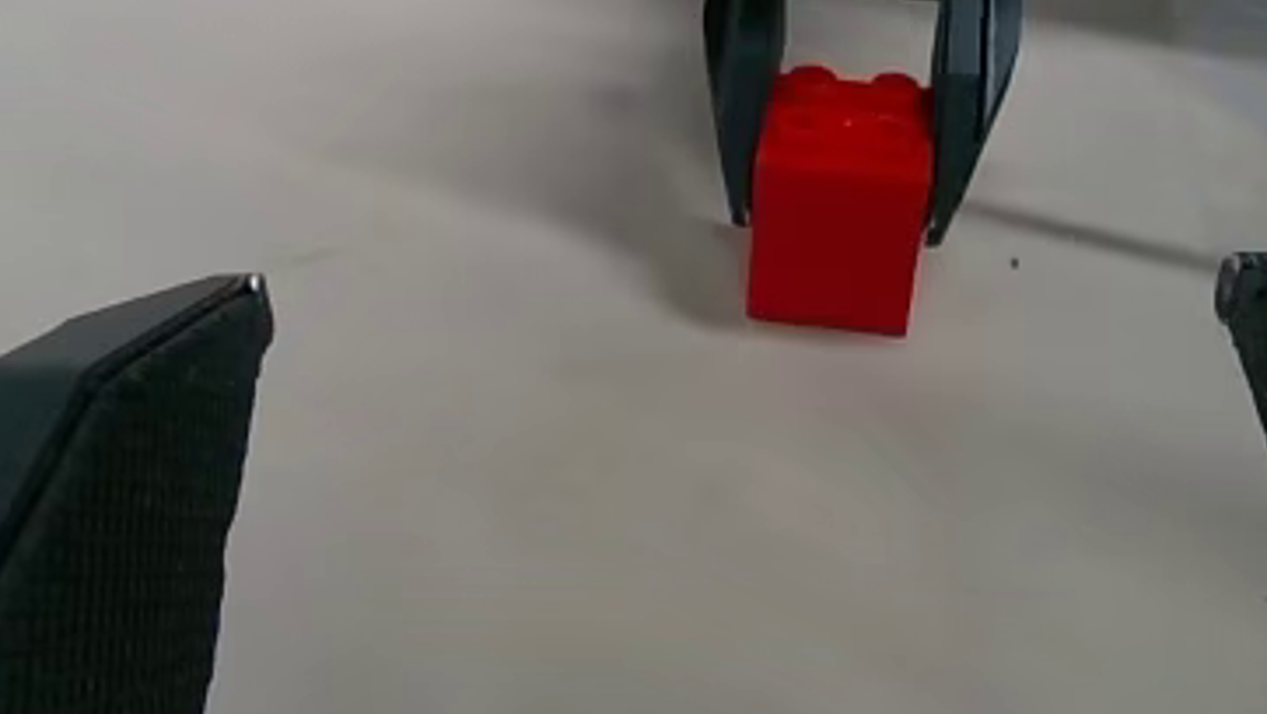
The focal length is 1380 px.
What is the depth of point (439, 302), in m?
0.271
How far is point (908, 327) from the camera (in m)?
0.265
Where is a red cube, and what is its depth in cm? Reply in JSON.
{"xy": [848, 152], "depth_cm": 24.1}
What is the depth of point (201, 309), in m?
0.090
